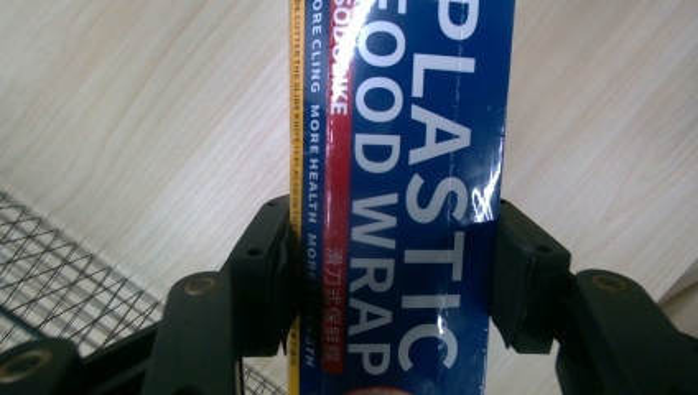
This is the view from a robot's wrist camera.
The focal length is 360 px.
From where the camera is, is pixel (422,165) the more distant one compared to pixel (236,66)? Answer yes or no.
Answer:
no
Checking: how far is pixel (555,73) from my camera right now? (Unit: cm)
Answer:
It's 24.0 centimetres away.
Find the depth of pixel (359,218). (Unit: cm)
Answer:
7.2 centimetres or so.
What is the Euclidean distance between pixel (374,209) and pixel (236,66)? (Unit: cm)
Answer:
Best guess: 19.5 centimetres.
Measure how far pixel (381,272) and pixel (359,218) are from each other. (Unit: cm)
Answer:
approx 1.2 centimetres
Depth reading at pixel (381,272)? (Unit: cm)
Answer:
I'd estimate 7.3 centimetres.
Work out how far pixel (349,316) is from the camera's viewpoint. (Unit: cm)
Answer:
It's about 7.4 centimetres away.
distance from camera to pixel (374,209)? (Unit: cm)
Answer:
Pixel (374,209) sits about 7.2 centimetres away.
